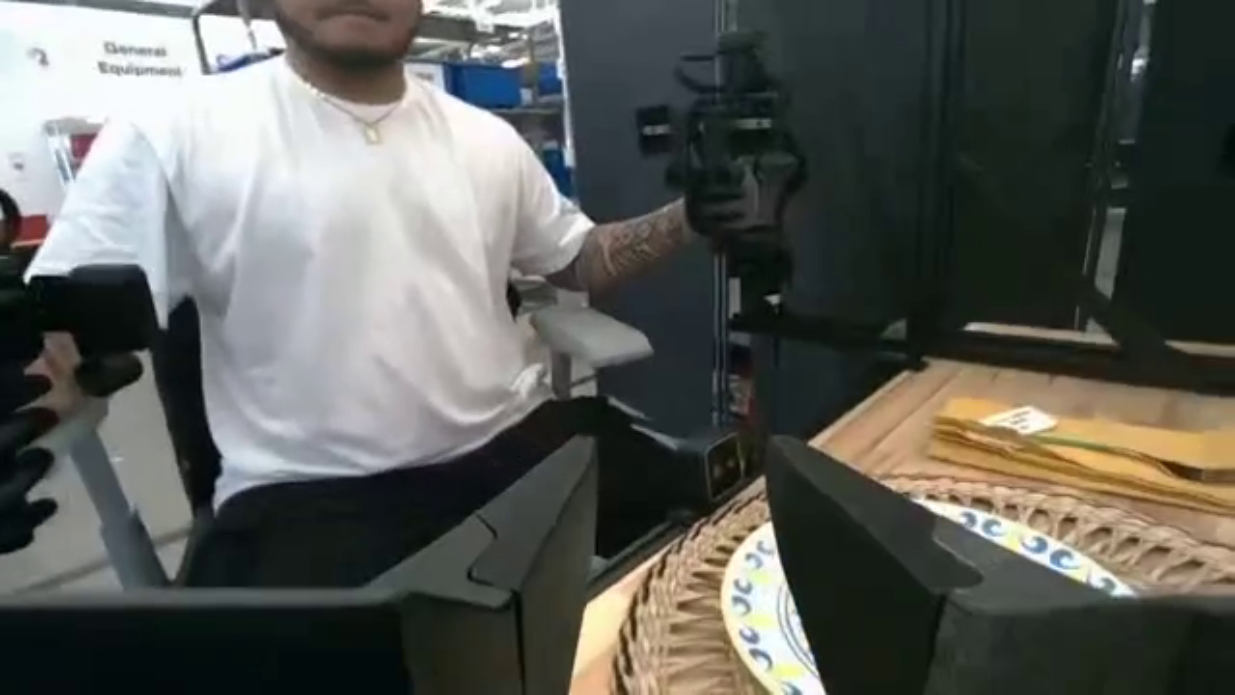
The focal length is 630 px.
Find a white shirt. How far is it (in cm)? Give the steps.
Location: (340, 242)
Edge pixels: (186, 94), (472, 448)
Size in pixels = sqrt((472 - 186)^2 + (448 - 94)^2) = 455 px
Physical size ≈ 44.3 cm
Depth = focal length * physical size / size in pixels = 630 * 44.3 / 455 = 61.3 cm
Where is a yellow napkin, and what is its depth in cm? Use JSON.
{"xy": [1154, 464], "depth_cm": 45.6}
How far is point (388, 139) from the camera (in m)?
0.644
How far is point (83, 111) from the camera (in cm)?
335.5
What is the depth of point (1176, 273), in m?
1.146
